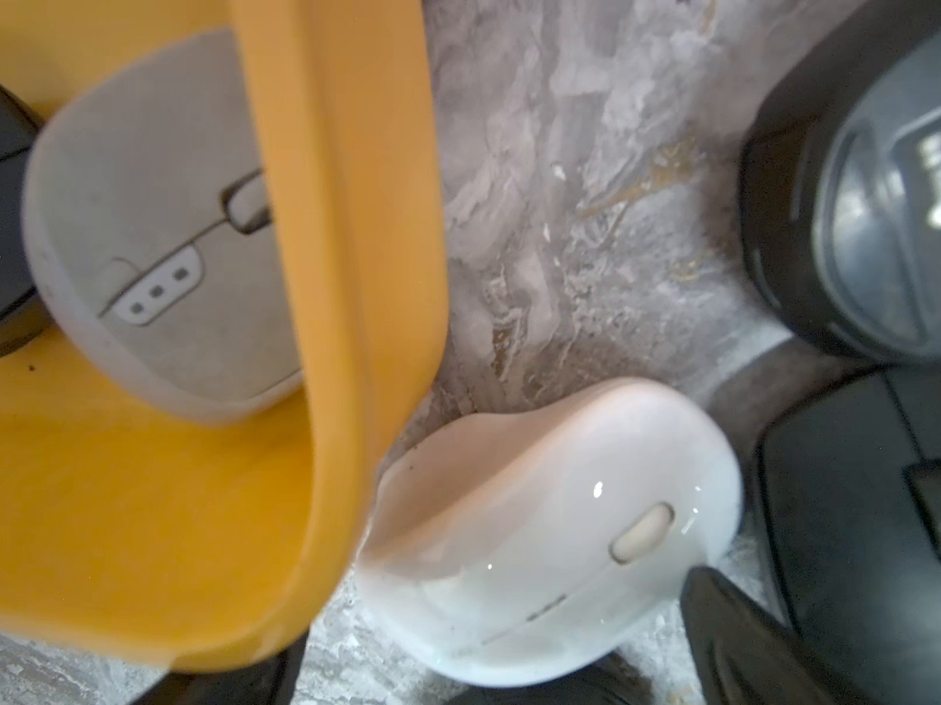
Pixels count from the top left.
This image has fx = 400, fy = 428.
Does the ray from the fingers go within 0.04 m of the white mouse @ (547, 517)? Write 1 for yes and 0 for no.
1

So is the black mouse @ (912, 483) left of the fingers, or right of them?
right

